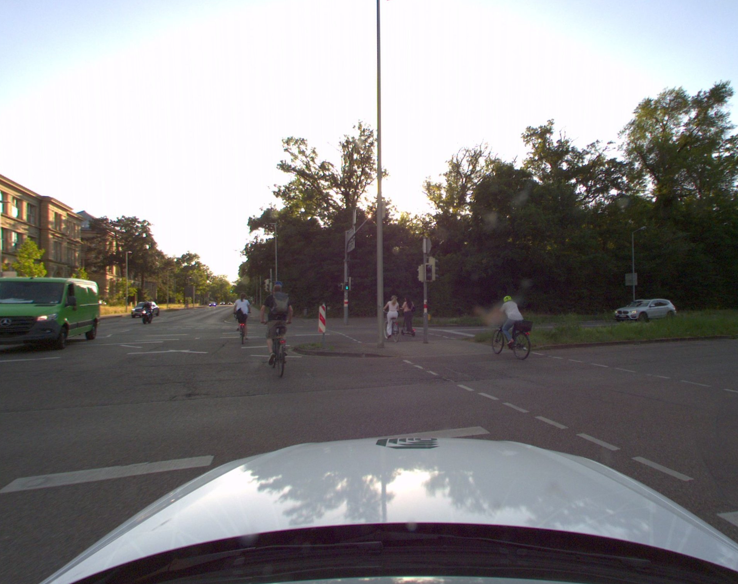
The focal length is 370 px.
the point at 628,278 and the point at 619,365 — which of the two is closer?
the point at 619,365

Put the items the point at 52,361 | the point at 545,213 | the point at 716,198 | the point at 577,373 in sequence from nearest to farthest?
the point at 577,373 < the point at 52,361 < the point at 545,213 < the point at 716,198

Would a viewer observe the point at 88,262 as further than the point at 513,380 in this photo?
Yes

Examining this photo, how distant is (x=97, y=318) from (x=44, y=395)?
11.7 m

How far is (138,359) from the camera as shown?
395 inches

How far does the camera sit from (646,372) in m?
7.40

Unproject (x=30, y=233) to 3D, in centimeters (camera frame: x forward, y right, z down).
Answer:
(5521, -4535, -781)

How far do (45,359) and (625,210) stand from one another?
135 ft

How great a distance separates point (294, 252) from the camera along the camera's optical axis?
39415 mm

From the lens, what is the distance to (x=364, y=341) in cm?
1410

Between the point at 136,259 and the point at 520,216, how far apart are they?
2976 inches

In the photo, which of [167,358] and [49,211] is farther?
[49,211]

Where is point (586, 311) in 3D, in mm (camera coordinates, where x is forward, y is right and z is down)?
(32154, 19825, 1693)

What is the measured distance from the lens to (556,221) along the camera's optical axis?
28.6m

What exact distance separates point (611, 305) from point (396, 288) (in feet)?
69.4

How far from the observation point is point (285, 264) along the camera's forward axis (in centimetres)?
4294

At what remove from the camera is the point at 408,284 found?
31486mm

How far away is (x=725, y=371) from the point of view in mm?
7379

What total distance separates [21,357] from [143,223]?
7869 cm

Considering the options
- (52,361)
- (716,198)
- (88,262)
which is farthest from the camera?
(88,262)

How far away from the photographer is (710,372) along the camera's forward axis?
7228 millimetres

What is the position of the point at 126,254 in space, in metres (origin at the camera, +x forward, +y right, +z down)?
(77.32, -46.55, -7.19)

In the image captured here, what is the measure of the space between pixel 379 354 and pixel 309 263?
24.7m
